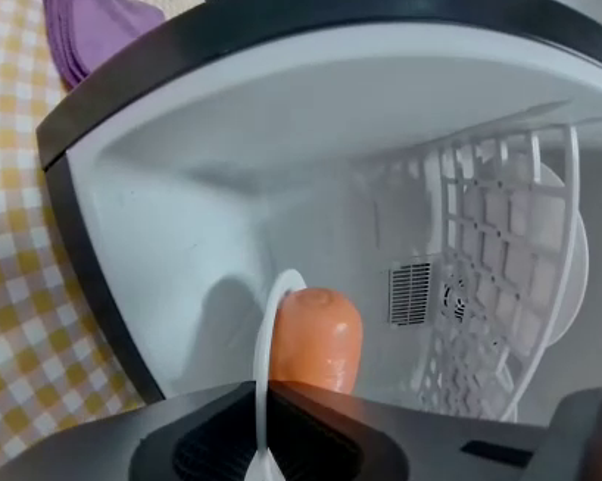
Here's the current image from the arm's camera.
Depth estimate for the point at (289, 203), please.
224 mm.
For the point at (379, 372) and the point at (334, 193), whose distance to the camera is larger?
The point at (379, 372).
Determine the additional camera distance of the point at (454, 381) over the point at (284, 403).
121 mm.
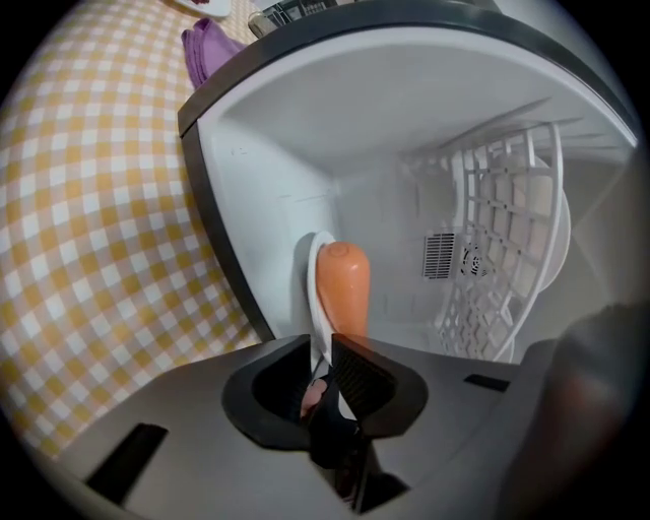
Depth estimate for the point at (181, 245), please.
73 mm.
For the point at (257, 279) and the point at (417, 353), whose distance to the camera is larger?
The point at (257, 279).
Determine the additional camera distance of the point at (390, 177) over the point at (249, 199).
106 mm.
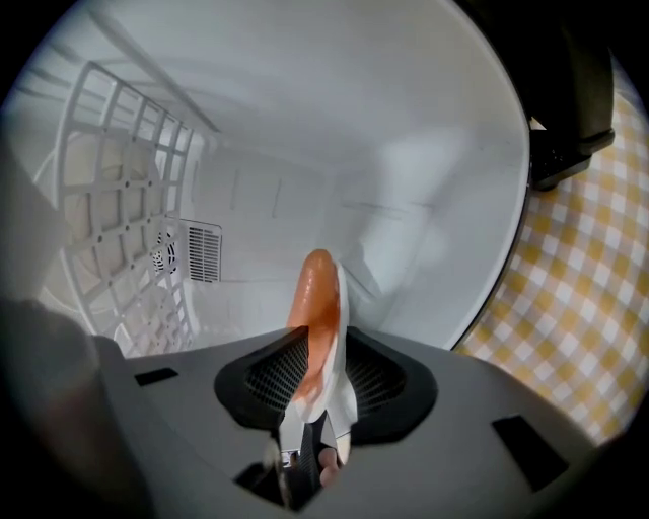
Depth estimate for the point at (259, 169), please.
155 mm.
